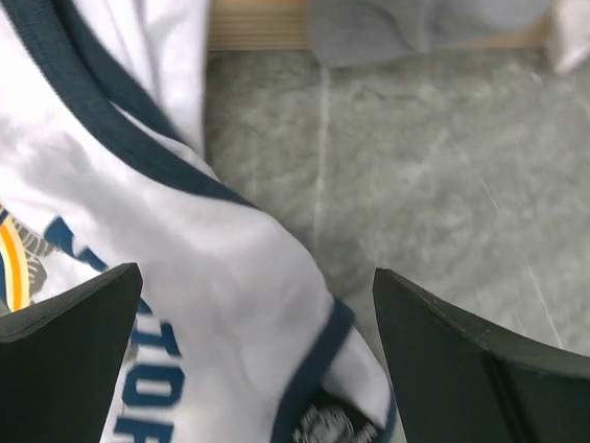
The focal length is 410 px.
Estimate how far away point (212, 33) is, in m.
0.22
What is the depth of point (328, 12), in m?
0.19
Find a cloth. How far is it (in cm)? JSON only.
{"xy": [368, 18], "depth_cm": 18.7}
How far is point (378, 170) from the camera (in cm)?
25.7
